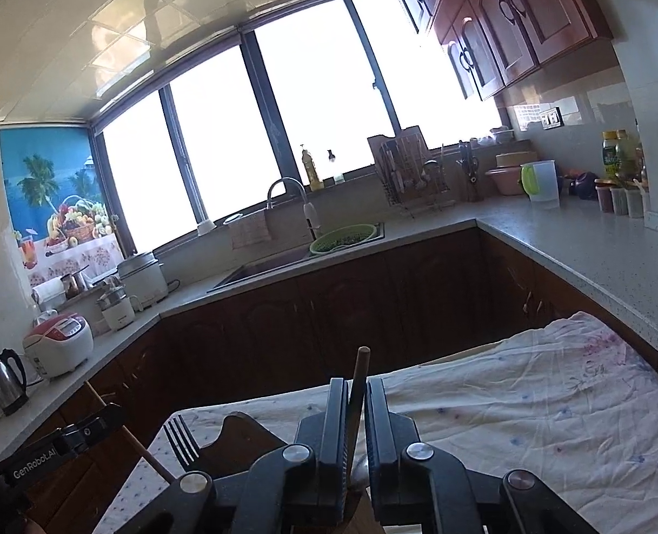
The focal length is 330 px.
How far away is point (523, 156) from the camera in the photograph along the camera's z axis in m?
1.312

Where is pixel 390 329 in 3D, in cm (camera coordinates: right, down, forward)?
(24.0, 24.5, 127.1)

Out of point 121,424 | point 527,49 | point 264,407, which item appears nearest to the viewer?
point 121,424

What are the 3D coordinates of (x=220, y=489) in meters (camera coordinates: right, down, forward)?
(-0.027, 0.052, 0.064)

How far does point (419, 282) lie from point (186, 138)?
173.8 cm

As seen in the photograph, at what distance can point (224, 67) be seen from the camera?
5.876 ft

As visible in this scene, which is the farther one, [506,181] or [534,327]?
[506,181]

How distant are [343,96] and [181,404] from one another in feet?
6.006

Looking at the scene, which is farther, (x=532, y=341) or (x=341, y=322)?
(x=341, y=322)

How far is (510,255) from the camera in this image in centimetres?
83.1

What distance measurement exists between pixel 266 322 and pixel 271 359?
174 mm

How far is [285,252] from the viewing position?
68.02 inches

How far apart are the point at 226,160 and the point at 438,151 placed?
49.24 inches

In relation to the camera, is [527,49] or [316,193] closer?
[527,49]

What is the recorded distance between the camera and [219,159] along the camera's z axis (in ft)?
6.415

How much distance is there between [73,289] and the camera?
1.455 meters

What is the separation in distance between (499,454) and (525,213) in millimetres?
903

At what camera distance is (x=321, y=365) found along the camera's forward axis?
4.459ft

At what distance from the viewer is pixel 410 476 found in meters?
0.067

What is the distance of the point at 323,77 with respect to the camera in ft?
5.696

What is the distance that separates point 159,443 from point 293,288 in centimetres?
85.6

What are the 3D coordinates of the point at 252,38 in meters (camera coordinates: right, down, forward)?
(-0.498, -1.450, 1.703)

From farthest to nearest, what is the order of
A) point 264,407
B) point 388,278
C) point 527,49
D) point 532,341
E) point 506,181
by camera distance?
point 506,181 → point 388,278 → point 527,49 → point 264,407 → point 532,341
